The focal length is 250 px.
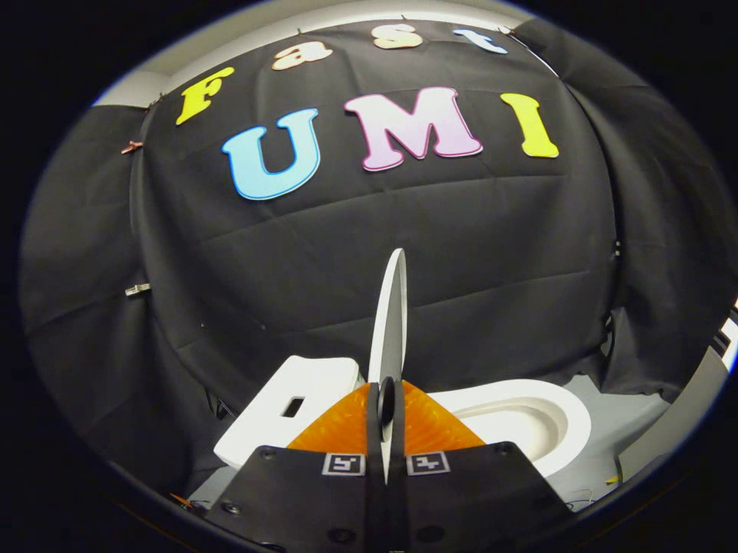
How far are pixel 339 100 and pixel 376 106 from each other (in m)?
0.126

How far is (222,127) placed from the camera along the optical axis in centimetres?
63.2

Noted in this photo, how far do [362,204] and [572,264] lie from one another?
0.752 m

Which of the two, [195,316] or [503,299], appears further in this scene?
[195,316]

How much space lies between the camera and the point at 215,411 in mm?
941

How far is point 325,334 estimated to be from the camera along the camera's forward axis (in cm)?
79.1

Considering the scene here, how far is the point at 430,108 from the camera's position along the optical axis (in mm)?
599

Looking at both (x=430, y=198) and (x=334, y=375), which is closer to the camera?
(x=334, y=375)

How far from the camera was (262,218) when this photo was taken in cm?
71.3

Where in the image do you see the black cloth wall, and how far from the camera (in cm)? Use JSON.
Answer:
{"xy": [488, 253], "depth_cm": 70.1}

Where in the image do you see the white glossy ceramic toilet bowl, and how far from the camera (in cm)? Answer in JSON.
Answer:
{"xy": [542, 422], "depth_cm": 38.3}

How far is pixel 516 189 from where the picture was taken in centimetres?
64.6

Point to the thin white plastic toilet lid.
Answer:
(390, 308)

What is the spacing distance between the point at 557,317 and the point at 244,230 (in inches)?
44.69

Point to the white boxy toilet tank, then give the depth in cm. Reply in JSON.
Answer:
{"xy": [296, 407], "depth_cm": 39.7}

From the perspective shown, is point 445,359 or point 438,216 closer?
point 438,216

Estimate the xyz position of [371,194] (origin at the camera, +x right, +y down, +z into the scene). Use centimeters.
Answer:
(0.5, -27.0, 69.1)

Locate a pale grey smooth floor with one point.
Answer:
[618, 431]

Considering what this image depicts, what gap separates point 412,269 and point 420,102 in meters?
0.620

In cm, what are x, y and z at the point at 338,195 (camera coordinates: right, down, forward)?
(-9.1, -27.0, 69.6)

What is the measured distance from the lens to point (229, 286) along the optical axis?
2.516 feet

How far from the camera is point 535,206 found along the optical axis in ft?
2.137
